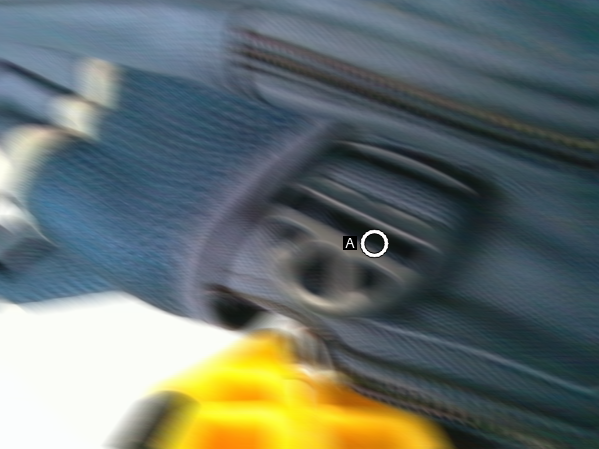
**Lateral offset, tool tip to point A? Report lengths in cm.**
Right 1.3 cm.

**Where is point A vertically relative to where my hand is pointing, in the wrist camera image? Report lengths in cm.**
Up 4.0 cm.

